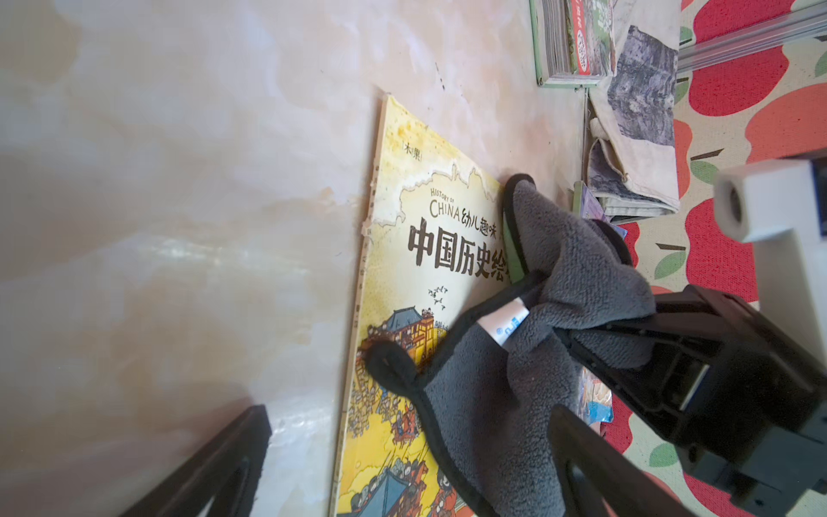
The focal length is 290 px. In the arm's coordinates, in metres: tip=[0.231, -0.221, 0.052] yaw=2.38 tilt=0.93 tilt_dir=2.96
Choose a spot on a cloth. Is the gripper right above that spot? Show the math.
Cloth: pixel (514, 380)
Going straight down, the gripper lands at: (336, 380)
Offset right in the picture ~ 0.097 m
Offset up in the picture ~ -0.021 m
Picture right, in the arm's axes = (cos(yaw), sin(yaw)) = (cos(2.38), sin(2.38)) = (-0.724, 0.690)
Picture up, in the arm's axes = (-sin(yaw), cos(yaw)) = (-0.690, -0.724)
Move = offset right * picture right + offset up * picture up = 0.097 * (-0.724, 0.690) + (-0.021) * (-0.690, -0.724) = (-0.056, 0.082) m
New position = tip + move = (0.231, -0.221) + (-0.056, 0.082) = (0.175, -0.139) m
Length of the move = sqrt((-0.056)**2 + 0.082**2) = 0.099 m
Lined up (within 0.02 m)? 0.099 >= 0.02, so no
